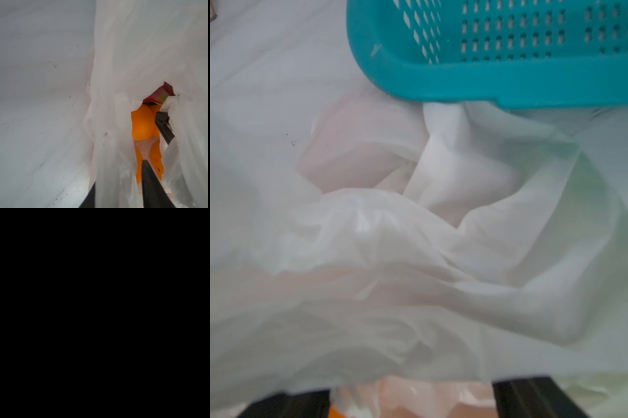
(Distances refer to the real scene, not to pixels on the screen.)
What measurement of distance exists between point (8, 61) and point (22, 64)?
1.6 cm

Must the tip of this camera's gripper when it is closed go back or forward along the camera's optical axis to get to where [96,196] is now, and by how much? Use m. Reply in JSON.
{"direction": "back", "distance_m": 0.030}

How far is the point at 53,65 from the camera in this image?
21.3cm

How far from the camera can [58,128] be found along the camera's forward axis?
0.211m

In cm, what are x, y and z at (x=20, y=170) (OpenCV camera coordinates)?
(-11.9, 9.2, 20.3)

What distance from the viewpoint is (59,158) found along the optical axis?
210 millimetres

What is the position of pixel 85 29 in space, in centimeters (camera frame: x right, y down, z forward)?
(-3.2, -12.8, 22.2)

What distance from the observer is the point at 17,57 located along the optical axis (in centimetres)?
20.7

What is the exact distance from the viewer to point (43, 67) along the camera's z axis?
0.211 m

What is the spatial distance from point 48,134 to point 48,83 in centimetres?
7.6

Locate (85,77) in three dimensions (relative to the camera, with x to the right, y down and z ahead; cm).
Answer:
(-3.1, -4.4, 21.9)

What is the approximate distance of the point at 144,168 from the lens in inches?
3.12

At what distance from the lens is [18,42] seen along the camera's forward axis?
0.681ft

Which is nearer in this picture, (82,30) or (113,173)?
(113,173)

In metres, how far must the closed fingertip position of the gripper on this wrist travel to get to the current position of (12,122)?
0.187

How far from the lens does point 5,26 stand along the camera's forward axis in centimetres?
20.6

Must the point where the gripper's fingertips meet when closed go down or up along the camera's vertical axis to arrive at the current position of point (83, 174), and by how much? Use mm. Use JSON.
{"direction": "down", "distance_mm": 64}

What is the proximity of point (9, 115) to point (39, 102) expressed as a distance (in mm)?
42

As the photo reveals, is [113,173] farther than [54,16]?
No

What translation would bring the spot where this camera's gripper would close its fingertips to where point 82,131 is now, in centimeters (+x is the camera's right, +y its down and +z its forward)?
(-5.4, -0.5, 12.2)

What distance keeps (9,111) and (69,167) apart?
0.118 meters

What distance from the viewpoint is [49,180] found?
208mm

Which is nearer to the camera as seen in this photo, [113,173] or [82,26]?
[113,173]

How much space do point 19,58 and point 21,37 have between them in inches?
1.25

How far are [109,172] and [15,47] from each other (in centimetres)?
22.3
